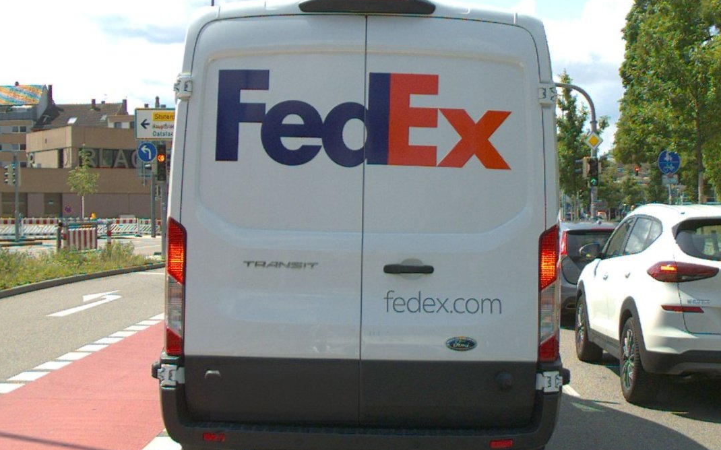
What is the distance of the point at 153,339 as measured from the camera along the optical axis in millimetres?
13147

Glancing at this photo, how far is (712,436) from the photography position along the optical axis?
8100 millimetres

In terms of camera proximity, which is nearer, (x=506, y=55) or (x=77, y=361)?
(x=506, y=55)

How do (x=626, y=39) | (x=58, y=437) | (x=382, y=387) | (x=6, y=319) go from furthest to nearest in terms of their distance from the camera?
1. (x=626, y=39)
2. (x=6, y=319)
3. (x=58, y=437)
4. (x=382, y=387)

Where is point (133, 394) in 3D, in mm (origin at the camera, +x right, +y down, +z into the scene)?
(-1913, 1359, 9240)

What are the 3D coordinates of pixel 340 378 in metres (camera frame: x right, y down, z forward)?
(-0.09, 0.69, 5.13)

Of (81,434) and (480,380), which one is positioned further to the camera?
(81,434)

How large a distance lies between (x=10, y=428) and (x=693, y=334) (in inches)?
205

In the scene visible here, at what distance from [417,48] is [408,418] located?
1675 millimetres

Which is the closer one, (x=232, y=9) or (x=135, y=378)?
(x=232, y=9)

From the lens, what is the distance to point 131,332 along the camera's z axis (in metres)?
14.0

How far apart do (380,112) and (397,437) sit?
1.46 meters

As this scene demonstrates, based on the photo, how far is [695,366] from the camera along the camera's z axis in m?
8.44

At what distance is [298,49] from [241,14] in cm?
34

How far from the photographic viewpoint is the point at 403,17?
528 centimetres

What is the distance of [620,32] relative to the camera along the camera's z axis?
7287 centimetres

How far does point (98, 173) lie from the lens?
73472 mm

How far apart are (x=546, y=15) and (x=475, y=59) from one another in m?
0.42

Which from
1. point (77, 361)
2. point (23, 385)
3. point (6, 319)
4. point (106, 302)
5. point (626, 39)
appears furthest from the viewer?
point (626, 39)

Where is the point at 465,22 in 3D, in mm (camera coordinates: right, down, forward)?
(515, -942, 5288)

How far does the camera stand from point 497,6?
5.31 metres

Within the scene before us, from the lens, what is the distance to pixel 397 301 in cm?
515

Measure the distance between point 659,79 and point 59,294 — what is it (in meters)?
11.6
